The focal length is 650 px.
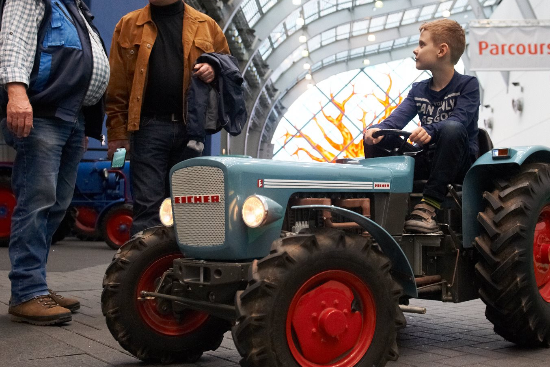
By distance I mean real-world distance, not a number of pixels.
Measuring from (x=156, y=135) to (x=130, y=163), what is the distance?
190 millimetres

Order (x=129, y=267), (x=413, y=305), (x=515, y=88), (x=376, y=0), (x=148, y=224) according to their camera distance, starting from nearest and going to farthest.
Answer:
(x=129, y=267)
(x=148, y=224)
(x=413, y=305)
(x=515, y=88)
(x=376, y=0)

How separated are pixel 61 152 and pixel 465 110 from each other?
6.63 feet

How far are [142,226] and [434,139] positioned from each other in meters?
1.43

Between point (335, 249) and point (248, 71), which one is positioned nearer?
point (335, 249)

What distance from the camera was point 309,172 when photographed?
2.44m

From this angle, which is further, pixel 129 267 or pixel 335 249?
pixel 129 267

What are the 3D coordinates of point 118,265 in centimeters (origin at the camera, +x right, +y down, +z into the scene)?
(-61, 32, 257)

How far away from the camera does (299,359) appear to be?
202cm

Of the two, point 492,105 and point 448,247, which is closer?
point 448,247

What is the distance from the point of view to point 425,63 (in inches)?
130

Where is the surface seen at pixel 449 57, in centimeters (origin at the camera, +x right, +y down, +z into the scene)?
(89, -65, 330)

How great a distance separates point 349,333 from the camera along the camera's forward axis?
2134 mm

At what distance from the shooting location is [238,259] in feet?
7.41

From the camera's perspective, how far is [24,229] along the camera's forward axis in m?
3.19

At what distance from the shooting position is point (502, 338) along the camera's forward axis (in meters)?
3.25

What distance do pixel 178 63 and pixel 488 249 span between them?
173 centimetres

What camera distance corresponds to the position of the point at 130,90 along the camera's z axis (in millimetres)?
3320

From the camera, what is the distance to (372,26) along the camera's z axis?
3059 cm

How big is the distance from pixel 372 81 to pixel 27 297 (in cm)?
3423

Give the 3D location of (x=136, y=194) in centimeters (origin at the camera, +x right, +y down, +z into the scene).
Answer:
(-66, 5, 312)

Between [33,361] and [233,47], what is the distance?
789 inches

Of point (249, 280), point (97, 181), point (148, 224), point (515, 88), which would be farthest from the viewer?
point (515, 88)
